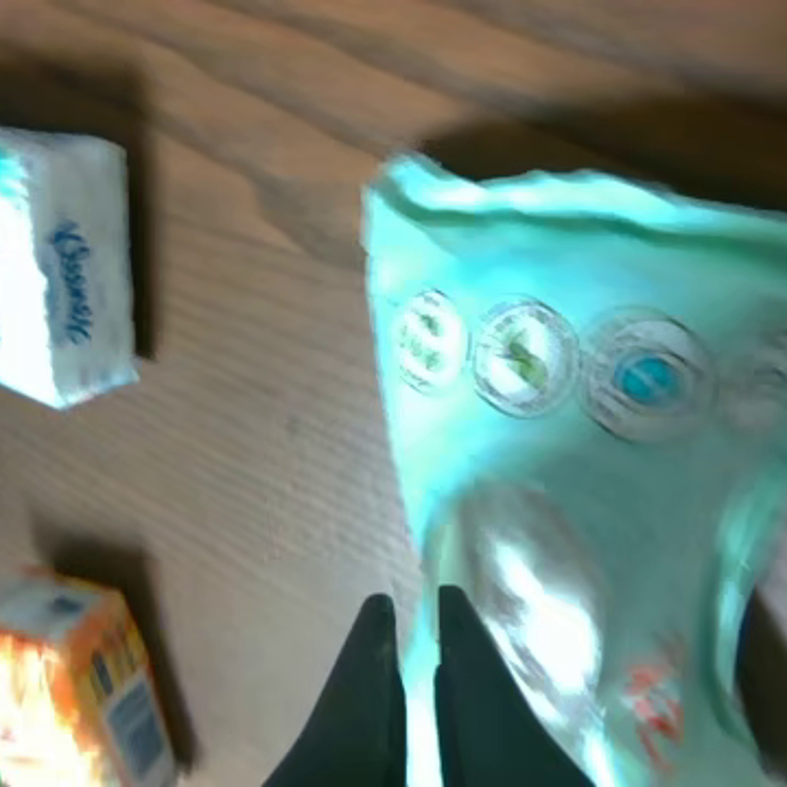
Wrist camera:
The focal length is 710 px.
Seen through the back of a slide of this image, which side holds the teal packet @ (654, 348), left or right?
Answer:
left
Which image half, left or right, should the arm drop a lid in so it shares a side with the teal packet @ (654, 348)?
Answer:
right
